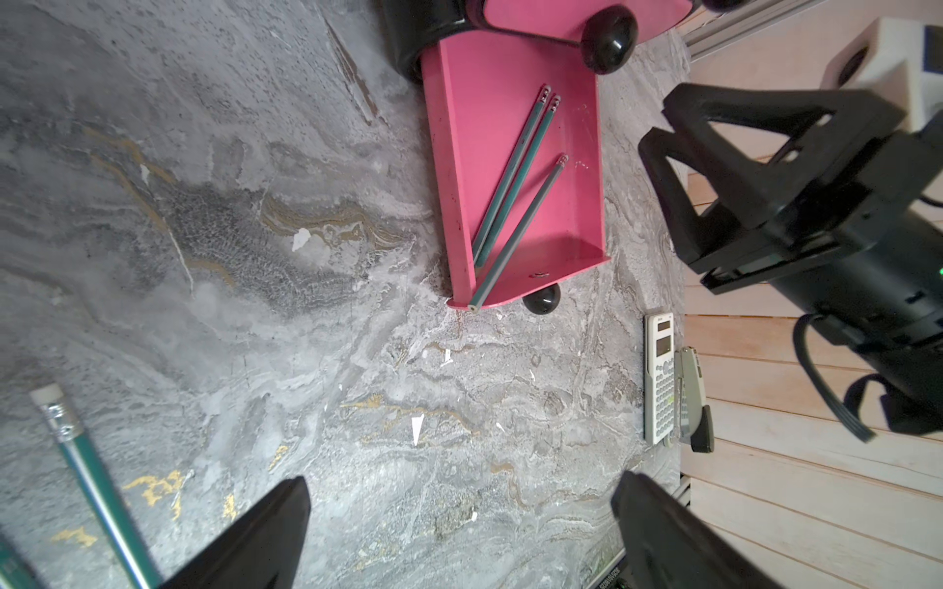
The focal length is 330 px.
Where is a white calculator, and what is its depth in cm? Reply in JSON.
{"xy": [659, 324], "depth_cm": 46.3}
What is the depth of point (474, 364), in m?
0.252
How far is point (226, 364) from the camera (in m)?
0.152
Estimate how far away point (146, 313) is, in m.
0.134
